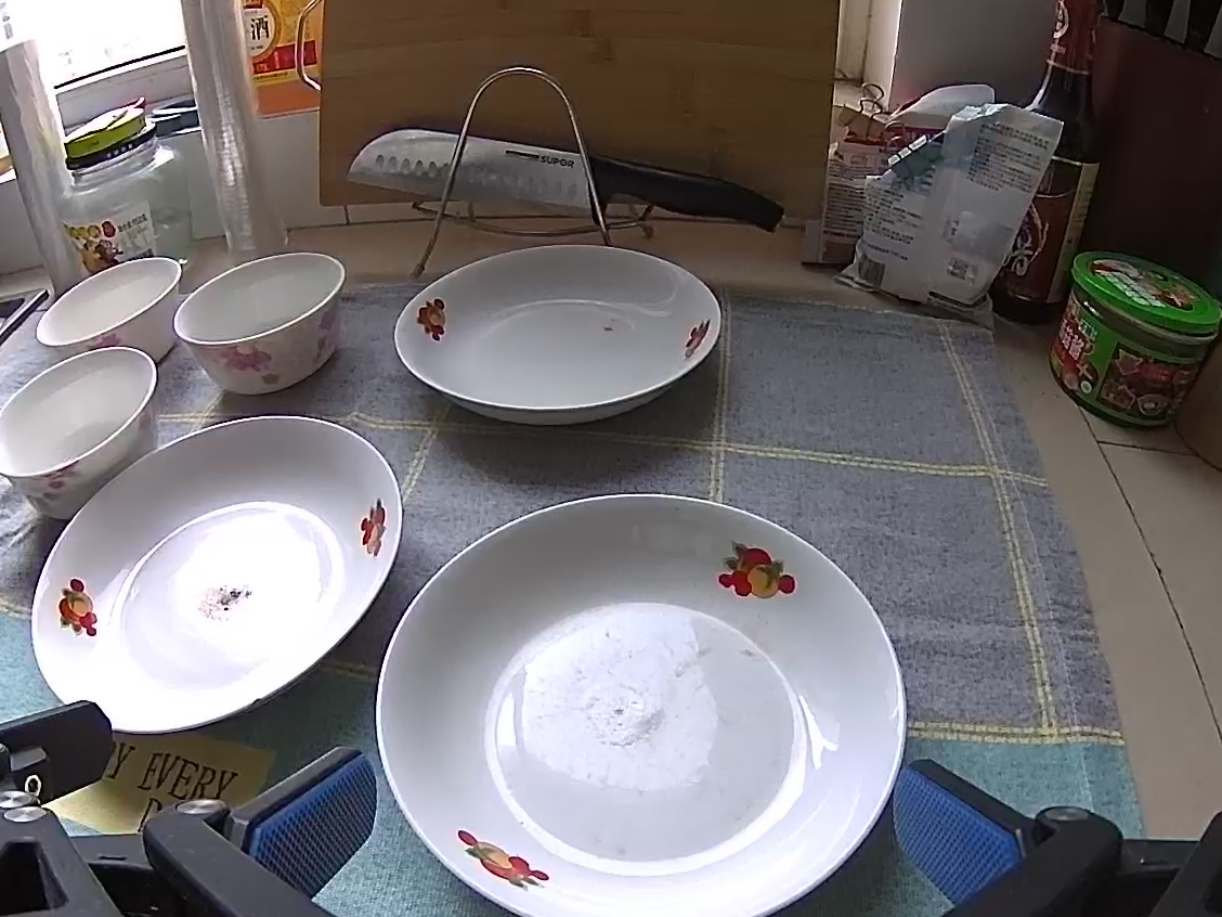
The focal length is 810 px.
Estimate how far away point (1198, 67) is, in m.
0.342
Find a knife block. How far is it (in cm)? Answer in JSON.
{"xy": [1173, 112], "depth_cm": 37.3}
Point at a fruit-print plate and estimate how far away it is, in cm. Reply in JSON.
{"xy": [644, 709], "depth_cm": 28.9}
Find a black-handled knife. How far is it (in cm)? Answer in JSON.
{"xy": [1204, 14], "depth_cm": 35.2}
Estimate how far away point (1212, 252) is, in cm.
43.6
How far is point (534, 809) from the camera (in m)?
0.262
